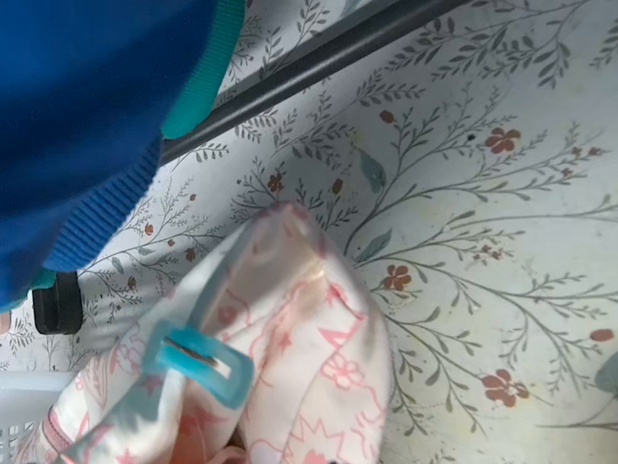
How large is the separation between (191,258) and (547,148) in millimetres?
246

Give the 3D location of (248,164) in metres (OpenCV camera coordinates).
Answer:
(-0.051, -0.051, 0.342)

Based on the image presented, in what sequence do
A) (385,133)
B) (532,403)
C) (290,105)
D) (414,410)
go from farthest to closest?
1. (290,105)
2. (385,133)
3. (414,410)
4. (532,403)

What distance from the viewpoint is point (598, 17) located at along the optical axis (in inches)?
10.47

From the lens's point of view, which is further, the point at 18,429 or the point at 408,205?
the point at 18,429

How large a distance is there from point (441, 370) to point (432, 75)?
16.6cm

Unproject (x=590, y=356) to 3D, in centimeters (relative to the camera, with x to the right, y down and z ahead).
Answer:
(13.2, 5.8, 25.3)

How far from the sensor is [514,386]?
263 millimetres

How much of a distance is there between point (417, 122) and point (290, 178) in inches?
3.48

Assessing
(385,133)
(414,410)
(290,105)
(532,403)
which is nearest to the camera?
(532,403)

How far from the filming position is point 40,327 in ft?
1.252

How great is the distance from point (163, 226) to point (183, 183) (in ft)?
0.137

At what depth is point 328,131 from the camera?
317 millimetres

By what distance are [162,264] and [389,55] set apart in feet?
0.771

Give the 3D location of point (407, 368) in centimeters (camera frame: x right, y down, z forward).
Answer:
(5.6, 7.9, 28.4)

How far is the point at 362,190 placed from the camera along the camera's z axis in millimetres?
304

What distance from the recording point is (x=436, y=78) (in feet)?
0.961

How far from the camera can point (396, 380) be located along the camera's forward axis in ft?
0.937

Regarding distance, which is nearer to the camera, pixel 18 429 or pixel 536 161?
pixel 536 161

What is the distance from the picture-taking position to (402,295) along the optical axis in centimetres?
28.9

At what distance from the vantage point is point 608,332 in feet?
0.827

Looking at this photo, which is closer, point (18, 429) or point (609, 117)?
point (609, 117)

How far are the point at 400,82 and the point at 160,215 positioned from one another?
0.718ft
